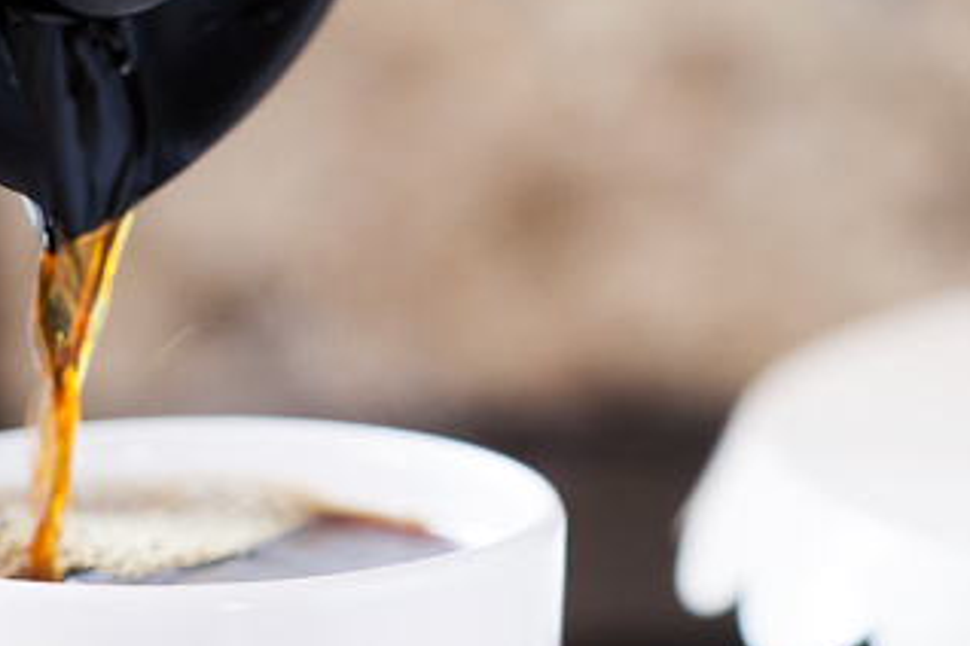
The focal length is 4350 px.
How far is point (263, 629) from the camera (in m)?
0.475
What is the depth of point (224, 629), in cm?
47.4
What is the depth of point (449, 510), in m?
0.537
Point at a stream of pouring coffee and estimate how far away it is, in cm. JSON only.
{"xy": [62, 370], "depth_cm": 52.3}
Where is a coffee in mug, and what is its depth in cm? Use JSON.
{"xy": [141, 531], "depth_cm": 53.3}
